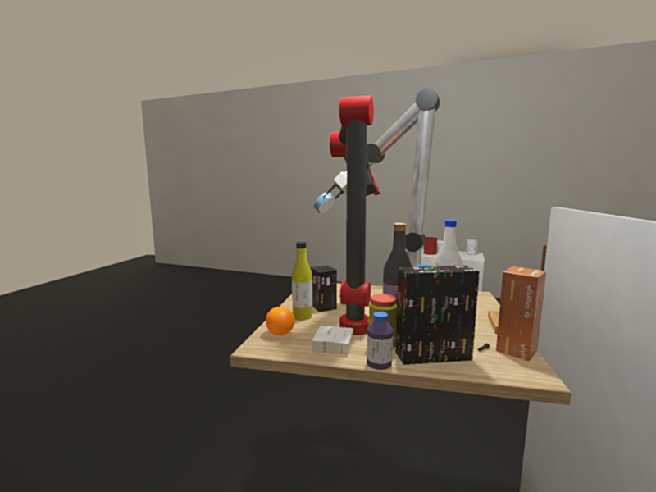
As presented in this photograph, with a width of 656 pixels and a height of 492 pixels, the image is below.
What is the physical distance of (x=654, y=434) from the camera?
2.291 ft

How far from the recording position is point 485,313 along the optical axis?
3.548 feet

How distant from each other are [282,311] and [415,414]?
1.40 meters

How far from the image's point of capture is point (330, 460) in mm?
1597

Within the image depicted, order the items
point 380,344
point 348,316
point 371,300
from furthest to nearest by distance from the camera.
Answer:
point 348,316 → point 371,300 → point 380,344

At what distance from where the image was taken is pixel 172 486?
1460 mm

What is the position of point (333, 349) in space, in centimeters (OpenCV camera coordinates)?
(1.3, 24.7, 82.4)

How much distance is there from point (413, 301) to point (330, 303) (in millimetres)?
402

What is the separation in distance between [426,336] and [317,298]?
16.27 inches

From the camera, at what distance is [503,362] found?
0.79m

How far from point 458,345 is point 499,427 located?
139.6 centimetres

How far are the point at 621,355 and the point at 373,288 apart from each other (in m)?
0.75

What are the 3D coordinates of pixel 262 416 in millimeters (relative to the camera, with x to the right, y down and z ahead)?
(-358, 935, 1903)

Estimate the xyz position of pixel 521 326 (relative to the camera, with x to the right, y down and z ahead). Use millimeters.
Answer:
(442, 185, 792)

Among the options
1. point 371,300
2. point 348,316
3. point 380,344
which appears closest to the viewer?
point 380,344

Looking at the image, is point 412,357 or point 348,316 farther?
point 348,316

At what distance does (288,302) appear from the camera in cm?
118.1

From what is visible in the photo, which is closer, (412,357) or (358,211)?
(412,357)

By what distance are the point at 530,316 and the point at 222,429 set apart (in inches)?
64.58

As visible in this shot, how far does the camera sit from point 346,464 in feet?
5.16

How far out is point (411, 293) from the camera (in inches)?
29.36

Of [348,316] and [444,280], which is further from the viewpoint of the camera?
[348,316]

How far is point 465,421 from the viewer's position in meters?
1.86
